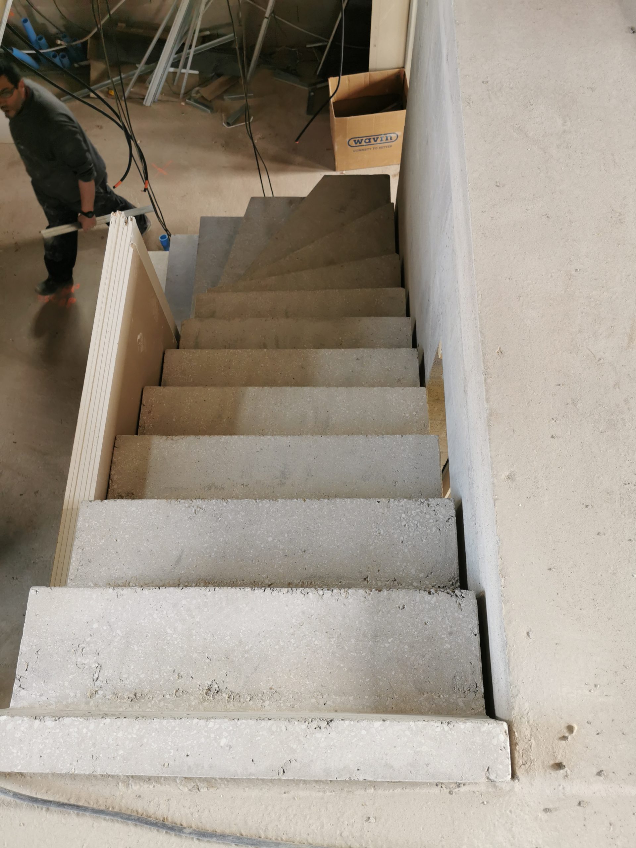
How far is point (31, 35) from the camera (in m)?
5.14
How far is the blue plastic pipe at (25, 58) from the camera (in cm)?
498.0
